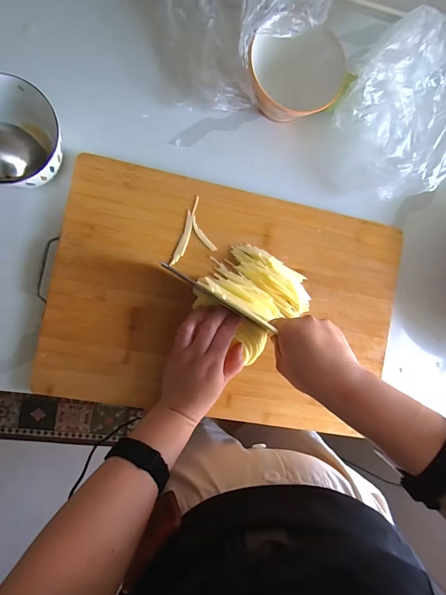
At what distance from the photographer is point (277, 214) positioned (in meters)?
0.464

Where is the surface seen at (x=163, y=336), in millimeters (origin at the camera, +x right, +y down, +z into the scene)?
(-80, 53, 436)

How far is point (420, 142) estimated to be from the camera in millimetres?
418

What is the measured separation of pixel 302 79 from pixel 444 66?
0.545 feet

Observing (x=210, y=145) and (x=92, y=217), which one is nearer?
(x=92, y=217)

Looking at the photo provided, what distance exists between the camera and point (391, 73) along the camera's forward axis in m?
0.389

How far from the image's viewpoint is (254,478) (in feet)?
1.161

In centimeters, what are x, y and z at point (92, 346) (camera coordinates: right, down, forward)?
(-16.9, 6.3, 41.9)

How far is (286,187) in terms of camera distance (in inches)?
20.66

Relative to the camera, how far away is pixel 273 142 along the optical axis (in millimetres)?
491

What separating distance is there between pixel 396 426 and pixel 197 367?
0.686 feet

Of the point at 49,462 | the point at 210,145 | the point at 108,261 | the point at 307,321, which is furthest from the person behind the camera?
the point at 49,462

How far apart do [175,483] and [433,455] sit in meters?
0.273

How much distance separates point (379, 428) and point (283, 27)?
467 millimetres

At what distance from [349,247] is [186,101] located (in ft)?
1.024

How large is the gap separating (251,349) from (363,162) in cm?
31.8

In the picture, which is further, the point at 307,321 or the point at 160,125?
the point at 160,125

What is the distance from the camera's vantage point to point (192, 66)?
444 millimetres

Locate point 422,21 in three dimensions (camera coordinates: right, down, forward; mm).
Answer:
(239, -331, 388)

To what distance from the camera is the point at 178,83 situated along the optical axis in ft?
1.491

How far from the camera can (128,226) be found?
17.09 inches

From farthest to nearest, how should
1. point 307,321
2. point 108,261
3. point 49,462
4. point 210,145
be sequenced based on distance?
point 49,462, point 210,145, point 108,261, point 307,321

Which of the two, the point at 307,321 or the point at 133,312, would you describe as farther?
the point at 133,312
